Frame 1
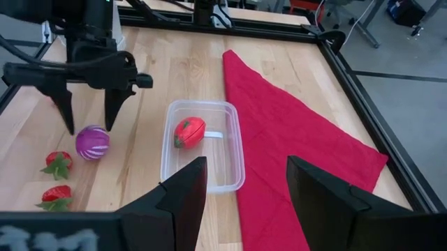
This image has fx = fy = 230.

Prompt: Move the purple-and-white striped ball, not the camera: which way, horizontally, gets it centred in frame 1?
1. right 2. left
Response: 1. right

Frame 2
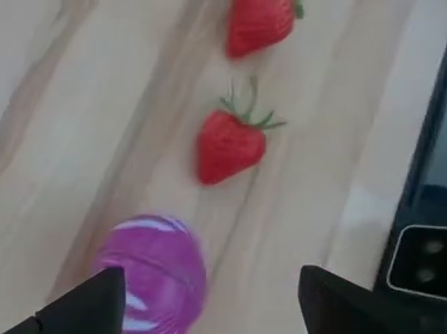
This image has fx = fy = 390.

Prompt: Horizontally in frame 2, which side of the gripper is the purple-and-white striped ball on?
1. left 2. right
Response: 1. left

